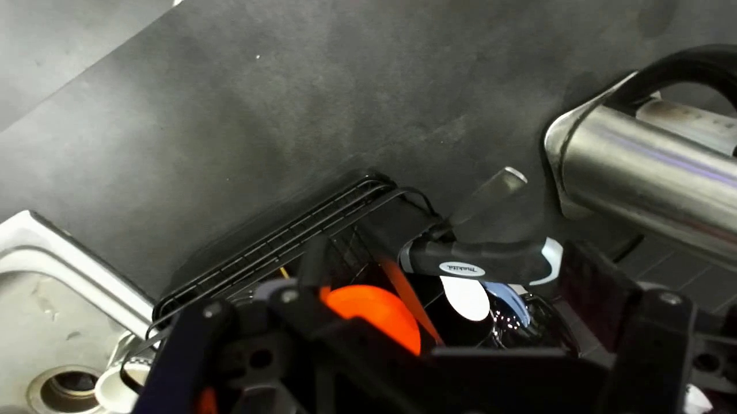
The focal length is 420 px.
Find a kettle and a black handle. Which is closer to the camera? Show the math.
Kettle: pixel (641, 154), depth ≈ 43.7 cm
Black handle: pixel (492, 262), depth ≈ 33.4 cm
Comparison: 33.4 < 43.7
Answer: black handle
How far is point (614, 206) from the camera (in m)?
0.47
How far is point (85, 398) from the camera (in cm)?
51.5
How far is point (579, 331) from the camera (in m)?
0.59
